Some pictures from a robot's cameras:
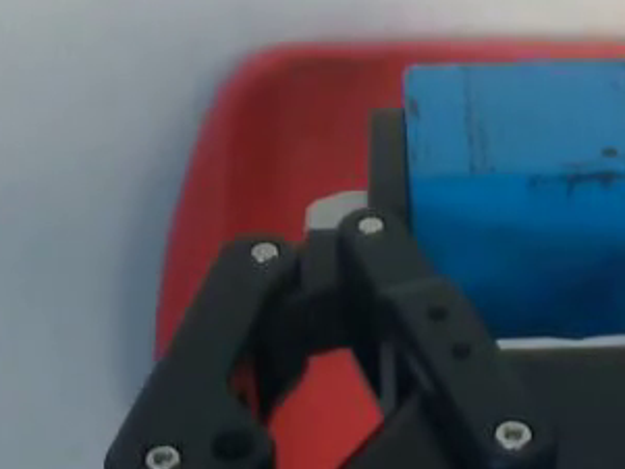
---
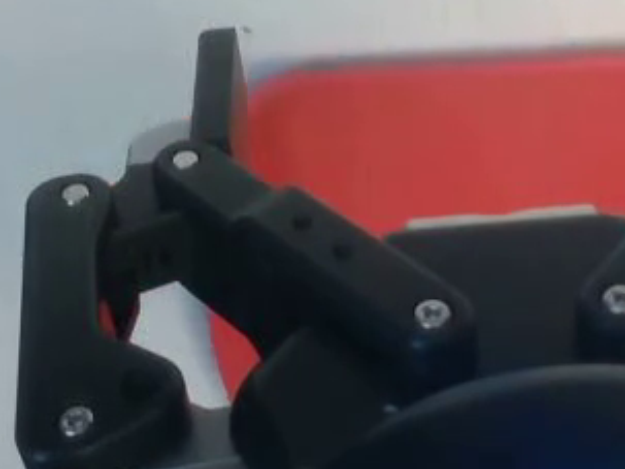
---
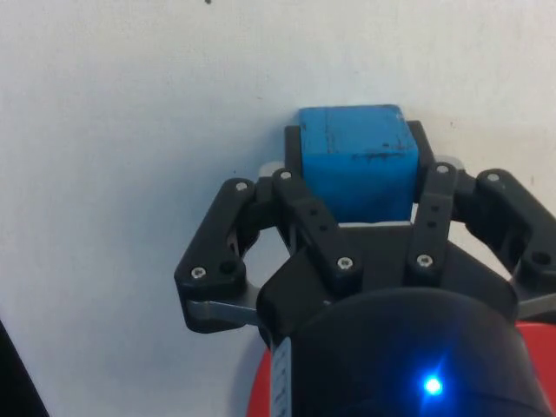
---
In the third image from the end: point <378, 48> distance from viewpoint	36.1 cm.
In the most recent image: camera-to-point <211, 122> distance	26.9 cm.
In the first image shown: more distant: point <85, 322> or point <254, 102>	Point <85, 322>.
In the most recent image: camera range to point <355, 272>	13.4 cm.
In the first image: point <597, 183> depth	18.8 cm.
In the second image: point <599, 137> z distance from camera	48.6 cm.
